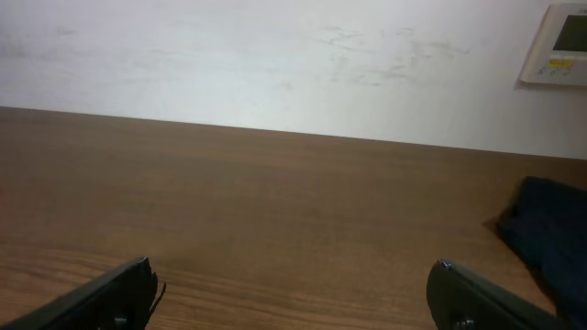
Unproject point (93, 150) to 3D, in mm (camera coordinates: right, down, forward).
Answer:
(-354, -24, 529)

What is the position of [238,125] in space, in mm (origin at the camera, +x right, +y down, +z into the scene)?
(-114, -84, 642)

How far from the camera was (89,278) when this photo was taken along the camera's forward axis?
0.294m

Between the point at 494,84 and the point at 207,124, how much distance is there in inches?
22.41

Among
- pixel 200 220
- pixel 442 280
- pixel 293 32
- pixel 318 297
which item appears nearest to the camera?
pixel 442 280

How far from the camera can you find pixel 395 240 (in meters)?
0.362

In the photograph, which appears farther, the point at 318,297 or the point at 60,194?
the point at 60,194

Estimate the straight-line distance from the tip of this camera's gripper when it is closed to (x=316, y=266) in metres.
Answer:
0.241

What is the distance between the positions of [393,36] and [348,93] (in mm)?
126

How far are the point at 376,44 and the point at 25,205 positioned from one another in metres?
0.589

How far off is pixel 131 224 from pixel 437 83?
555mm

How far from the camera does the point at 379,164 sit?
53.3cm

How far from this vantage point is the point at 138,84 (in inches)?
24.55

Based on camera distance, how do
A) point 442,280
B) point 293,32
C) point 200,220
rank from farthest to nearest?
1. point 293,32
2. point 200,220
3. point 442,280

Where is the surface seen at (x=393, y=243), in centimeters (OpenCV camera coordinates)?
(12.3, 9.6, 35.9)

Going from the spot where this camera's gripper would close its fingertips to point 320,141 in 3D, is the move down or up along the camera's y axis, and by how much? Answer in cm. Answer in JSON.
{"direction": "up", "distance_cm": 8.0}

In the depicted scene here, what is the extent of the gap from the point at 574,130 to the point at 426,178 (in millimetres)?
334

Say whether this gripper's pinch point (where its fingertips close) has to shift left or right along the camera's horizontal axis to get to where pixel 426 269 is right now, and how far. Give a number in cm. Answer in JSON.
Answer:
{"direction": "right", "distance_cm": 14.8}

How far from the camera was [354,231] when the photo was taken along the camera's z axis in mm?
374

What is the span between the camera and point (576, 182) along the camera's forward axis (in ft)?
1.670

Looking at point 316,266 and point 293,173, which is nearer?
point 316,266

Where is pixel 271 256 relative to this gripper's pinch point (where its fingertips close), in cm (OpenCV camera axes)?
(-2.1, 6.8, 23.7)

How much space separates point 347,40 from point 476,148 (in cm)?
34.3

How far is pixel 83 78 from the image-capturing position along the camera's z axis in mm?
630

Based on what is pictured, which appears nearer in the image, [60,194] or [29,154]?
[60,194]

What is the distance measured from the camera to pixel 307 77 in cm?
57.5

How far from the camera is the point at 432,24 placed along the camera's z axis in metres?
0.505
